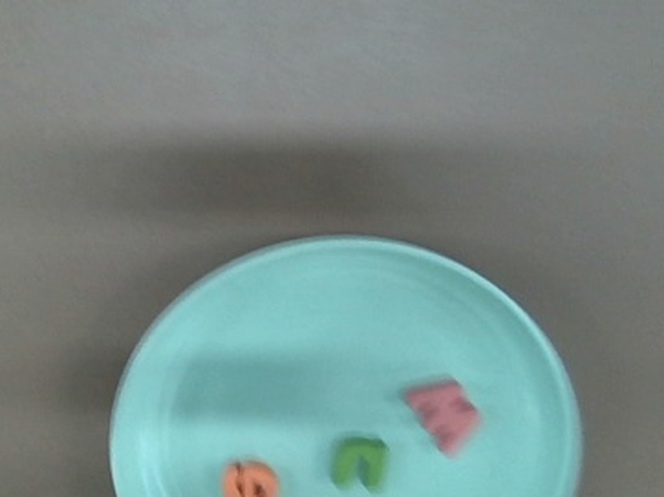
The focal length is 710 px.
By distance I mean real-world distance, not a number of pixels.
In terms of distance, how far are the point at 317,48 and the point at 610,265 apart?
0.500 feet

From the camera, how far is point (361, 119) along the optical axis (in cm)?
29.6

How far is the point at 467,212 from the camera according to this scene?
1.005 ft

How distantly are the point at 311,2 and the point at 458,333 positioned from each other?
0.148 m

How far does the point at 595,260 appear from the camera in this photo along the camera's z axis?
1.029 ft

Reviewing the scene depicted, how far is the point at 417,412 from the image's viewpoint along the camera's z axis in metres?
0.319

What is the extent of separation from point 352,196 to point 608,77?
0.109m

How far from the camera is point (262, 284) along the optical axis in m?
0.297

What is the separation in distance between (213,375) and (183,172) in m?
0.090

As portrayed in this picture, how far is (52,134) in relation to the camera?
0.950ft

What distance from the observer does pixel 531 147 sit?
0.991 ft

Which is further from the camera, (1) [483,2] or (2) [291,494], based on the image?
(2) [291,494]

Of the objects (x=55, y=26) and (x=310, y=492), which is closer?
(x=55, y=26)

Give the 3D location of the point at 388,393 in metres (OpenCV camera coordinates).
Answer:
(0.025, 0.065, 0.317)

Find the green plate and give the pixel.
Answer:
(337, 317)

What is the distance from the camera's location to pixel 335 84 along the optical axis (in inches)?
11.51

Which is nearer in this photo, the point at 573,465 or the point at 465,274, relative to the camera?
the point at 465,274

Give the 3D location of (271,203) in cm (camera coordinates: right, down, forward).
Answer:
(-2.6, -1.9, 30.1)
